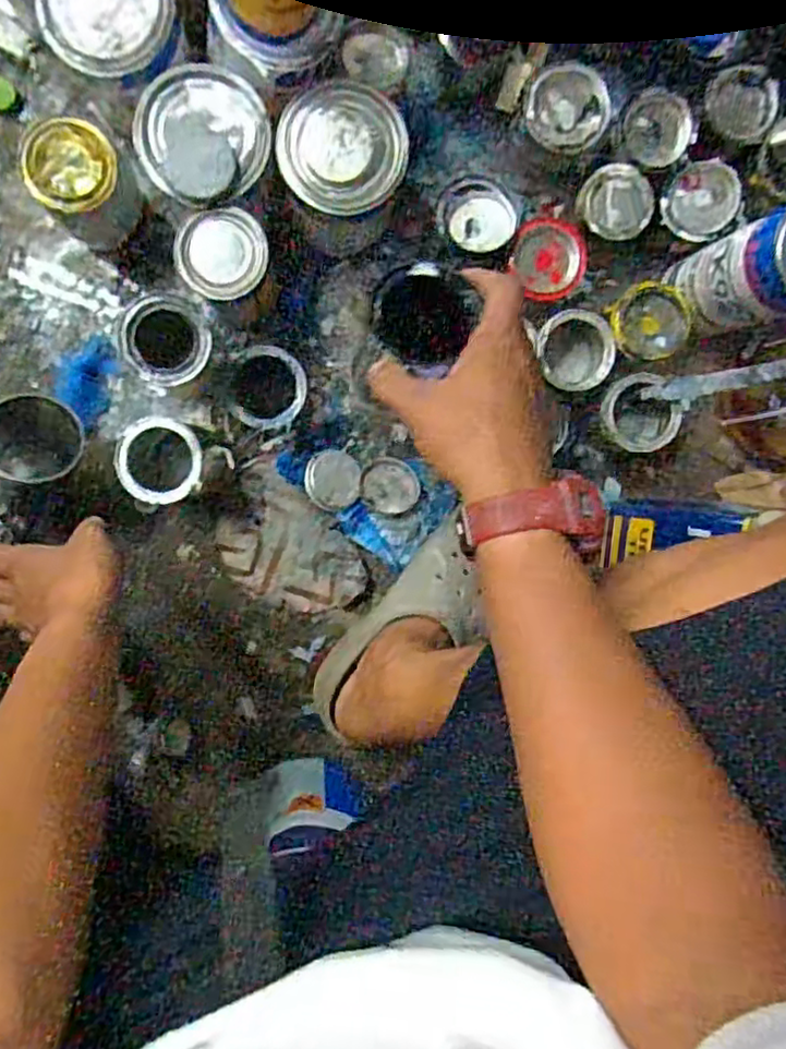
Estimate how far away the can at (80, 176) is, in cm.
63.8
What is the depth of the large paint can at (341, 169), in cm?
63.6
